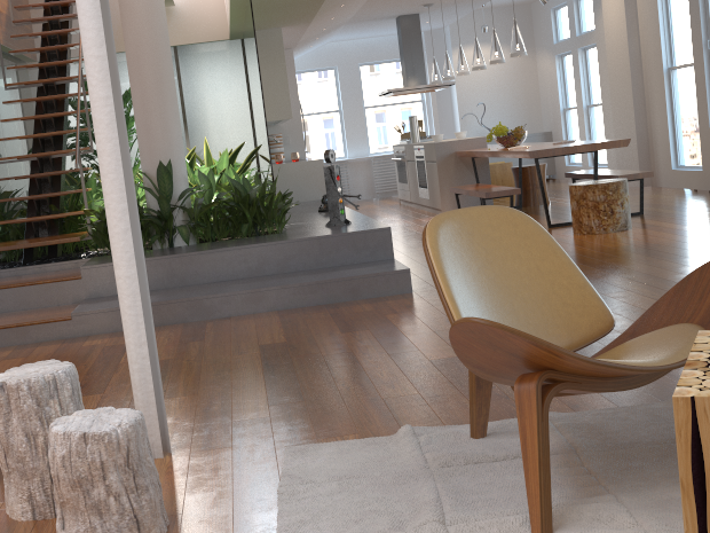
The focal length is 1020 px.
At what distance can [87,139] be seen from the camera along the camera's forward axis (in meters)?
10.3

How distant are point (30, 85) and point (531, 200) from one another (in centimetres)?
553

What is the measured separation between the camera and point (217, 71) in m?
11.5

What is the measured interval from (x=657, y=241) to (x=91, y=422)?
554 cm

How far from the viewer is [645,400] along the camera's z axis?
3.48 m

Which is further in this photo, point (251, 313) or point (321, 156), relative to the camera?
point (321, 156)

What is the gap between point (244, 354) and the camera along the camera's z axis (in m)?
5.01

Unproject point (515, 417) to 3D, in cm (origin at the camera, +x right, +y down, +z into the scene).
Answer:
(54, 50, 344)

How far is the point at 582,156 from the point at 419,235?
5.53 m

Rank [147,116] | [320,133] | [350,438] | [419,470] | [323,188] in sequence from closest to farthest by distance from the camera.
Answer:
[419,470] → [350,438] → [147,116] → [323,188] → [320,133]

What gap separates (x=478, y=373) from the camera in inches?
107

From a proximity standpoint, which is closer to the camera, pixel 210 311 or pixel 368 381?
pixel 368 381

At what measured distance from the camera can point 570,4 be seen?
14.1 m

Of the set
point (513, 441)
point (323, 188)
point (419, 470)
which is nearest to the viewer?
point (419, 470)

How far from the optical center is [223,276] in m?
6.77

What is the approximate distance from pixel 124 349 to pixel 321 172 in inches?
229

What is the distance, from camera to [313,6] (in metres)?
9.52

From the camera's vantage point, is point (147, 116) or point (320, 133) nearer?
point (147, 116)

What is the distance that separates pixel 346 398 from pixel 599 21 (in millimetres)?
10381

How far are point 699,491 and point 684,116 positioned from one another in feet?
33.8

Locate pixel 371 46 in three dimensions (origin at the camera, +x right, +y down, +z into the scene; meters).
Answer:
(0.26, -3.49, 16.08)

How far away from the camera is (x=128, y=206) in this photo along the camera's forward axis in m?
3.41

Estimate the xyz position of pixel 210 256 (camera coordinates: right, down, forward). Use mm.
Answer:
(-969, -69, 6742)
